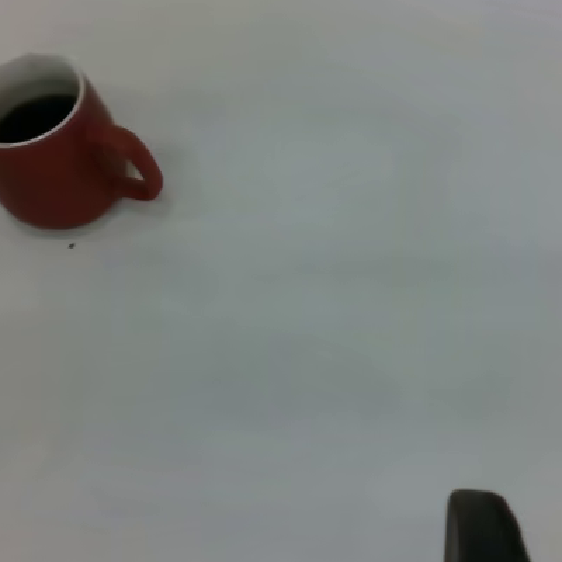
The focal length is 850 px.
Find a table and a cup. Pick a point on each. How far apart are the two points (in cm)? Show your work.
Table: pixel (415, 295), depth ≈ 54.7 cm
Cup: pixel (49, 160), depth ≈ 53.6 cm
Difference across the image ≈ 24.5 cm
Depth difference = 54.7 − 53.6 = 1.1 cm
Total distance = √(difference across the image² + depth difference²) = √(24.5² + 1.1²) = 24.5 cm
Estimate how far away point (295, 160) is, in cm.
61.0
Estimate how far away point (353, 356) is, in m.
0.529
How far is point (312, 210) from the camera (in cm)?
58.7
